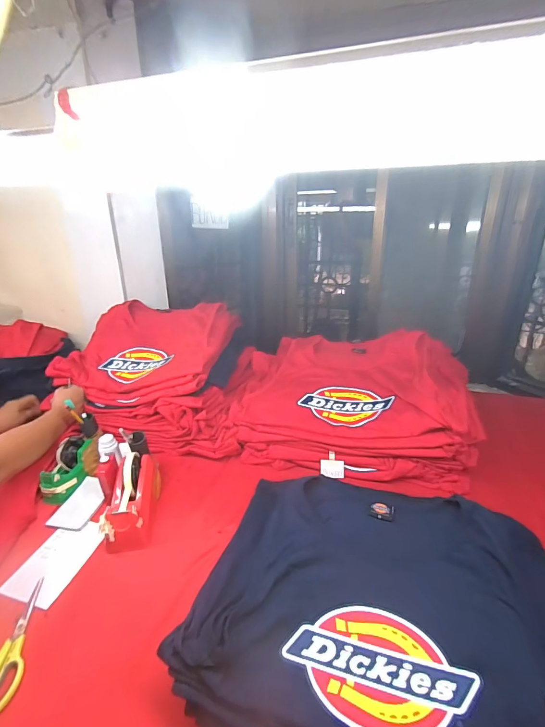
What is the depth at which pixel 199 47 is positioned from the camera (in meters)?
1.098

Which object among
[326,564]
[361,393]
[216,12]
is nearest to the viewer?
[326,564]

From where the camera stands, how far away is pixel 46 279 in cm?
131.0

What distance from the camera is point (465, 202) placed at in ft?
4.217

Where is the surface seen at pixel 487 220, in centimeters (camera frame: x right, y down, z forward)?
(76.4, -50.9, 127.2)

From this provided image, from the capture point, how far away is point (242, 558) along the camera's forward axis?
542 millimetres

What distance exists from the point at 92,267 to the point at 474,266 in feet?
4.696

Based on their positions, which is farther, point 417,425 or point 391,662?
point 417,425

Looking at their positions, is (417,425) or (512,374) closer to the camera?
(417,425)

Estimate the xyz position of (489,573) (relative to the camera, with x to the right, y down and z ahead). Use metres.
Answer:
(0.312, 0.303, 0.514)

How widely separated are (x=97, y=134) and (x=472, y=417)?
1327 mm

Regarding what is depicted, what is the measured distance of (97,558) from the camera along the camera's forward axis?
2.178 feet

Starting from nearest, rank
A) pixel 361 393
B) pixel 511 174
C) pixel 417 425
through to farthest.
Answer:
pixel 417 425 < pixel 361 393 < pixel 511 174

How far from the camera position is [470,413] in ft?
2.542

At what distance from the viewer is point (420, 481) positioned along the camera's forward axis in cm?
81.1

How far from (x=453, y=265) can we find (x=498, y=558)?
3.788ft

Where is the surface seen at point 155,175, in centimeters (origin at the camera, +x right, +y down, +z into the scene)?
(-40.3, -64.6, 122.9)

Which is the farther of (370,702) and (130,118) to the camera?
(130,118)

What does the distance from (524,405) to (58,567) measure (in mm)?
1395

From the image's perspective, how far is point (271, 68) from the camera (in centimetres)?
112.0

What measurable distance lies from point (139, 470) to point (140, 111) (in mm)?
1121

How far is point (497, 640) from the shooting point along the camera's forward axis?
45.8 centimetres

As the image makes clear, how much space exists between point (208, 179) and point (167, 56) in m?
0.354
